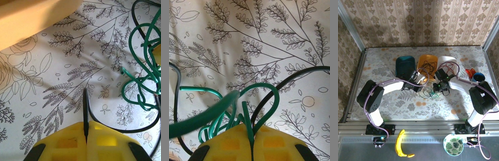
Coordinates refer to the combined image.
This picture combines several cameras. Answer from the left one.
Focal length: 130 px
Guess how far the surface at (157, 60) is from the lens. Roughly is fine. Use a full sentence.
The range from the camera to the surface at (157, 60) is 5 inches.
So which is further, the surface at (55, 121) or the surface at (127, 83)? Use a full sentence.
Of the surface at (55, 121) and the surface at (127, 83), the more distant from the viewpoint is the surface at (127, 83).
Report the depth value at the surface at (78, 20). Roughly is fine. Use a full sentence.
By my estimate, the surface at (78, 20) is 5 inches from the camera.
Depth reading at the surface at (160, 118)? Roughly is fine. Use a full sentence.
The camera sees the surface at (160, 118) at a depth of 6 inches.
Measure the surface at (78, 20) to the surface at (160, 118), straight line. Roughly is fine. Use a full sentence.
The 3D distance between the surface at (78, 20) and the surface at (160, 118) comes to 6 inches.
